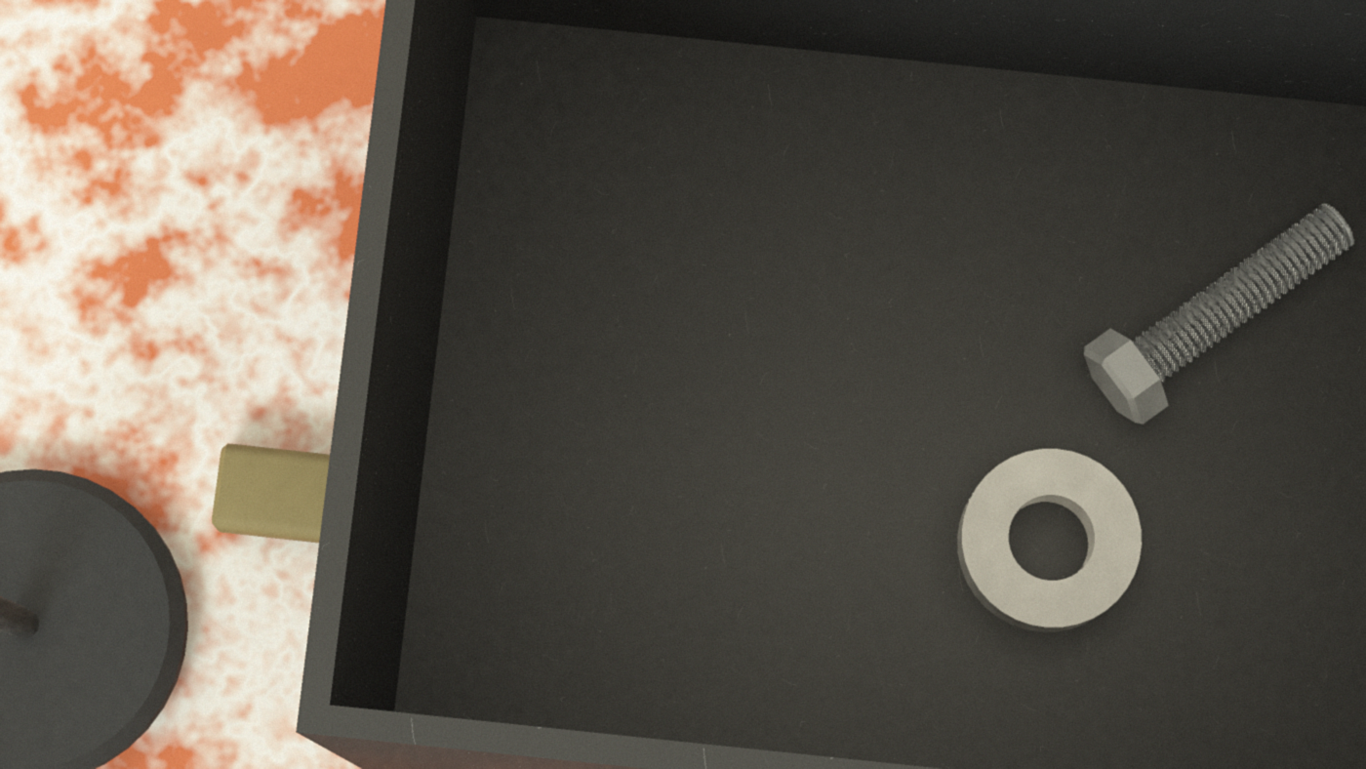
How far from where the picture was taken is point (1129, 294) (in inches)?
48.20

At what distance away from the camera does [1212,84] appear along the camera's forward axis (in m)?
1.23

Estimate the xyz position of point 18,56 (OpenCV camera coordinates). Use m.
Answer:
(-0.256, -0.126, 1.241)

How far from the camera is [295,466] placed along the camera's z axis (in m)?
1.20

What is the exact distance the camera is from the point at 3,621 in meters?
1.13

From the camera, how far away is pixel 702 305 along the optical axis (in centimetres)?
122.3

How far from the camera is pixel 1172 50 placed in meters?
1.19

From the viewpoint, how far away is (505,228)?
1228 millimetres

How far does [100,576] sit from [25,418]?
73mm

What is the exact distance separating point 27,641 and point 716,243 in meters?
0.30

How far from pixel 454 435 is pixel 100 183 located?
0.17 m

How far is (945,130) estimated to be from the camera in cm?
123.5

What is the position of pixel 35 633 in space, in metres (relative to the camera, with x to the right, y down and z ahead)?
(-0.238, 0.092, 1.186)

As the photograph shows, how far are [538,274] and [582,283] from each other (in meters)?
0.02
